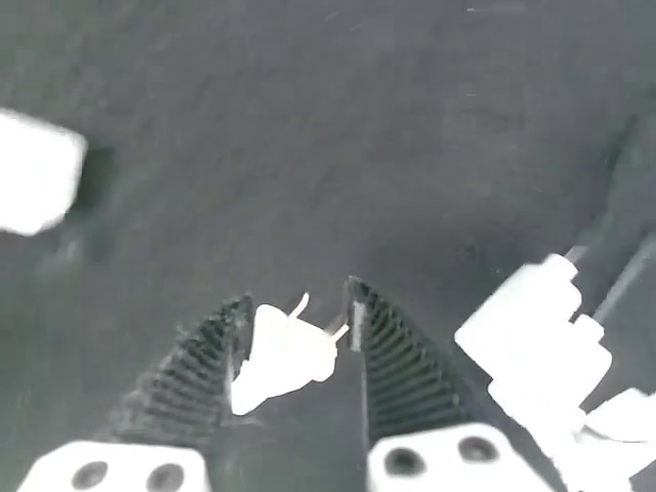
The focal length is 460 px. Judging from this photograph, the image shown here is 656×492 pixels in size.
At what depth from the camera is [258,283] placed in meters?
0.191

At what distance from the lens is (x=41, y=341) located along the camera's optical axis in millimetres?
184

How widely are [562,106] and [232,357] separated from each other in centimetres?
16.8

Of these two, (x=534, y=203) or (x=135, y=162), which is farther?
(x=534, y=203)

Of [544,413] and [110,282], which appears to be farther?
[544,413]

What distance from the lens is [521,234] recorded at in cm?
20.3

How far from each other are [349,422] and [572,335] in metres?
0.106

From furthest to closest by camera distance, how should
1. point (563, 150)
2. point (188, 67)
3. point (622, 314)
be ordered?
point (622, 314) → point (563, 150) → point (188, 67)

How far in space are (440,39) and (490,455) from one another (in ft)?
0.500

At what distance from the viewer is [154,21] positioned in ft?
0.535

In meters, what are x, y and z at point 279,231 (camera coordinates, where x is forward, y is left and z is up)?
(0.187, 0.017, 0.003)

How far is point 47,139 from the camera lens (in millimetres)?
154

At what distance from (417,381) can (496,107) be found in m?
0.134

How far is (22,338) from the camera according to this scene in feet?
0.600

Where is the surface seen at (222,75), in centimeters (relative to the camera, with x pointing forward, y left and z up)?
(17.0, 3.6, 6.0)

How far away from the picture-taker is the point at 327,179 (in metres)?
0.185

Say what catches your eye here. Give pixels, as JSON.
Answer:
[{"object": "held plug", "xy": [278, 356]}]

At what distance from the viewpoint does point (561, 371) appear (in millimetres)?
204
